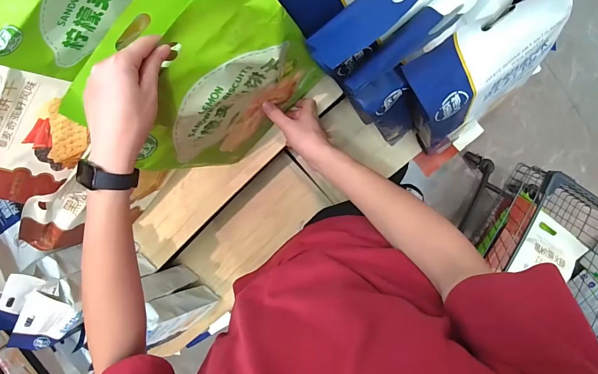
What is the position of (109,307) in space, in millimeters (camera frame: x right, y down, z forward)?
(-197, 123, 337)

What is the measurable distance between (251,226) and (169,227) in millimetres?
200

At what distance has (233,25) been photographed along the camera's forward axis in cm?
38.4

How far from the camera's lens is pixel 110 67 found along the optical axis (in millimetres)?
308

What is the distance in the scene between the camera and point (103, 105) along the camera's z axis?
0.312 metres

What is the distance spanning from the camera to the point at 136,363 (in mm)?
324

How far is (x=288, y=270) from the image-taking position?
1.515 ft

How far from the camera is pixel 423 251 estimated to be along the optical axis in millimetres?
449

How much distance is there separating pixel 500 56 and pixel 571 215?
0.873 metres

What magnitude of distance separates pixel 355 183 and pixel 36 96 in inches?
19.61

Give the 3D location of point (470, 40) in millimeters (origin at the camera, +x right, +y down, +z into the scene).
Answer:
(192, -168, 366)

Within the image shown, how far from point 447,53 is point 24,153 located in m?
0.633

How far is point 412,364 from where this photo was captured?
0.834 feet

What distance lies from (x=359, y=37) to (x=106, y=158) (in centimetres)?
29.2

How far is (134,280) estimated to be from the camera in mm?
371

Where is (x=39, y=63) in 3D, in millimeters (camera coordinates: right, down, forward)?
(-324, -164, 369)

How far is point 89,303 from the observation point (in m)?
0.339

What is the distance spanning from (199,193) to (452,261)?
54.1cm
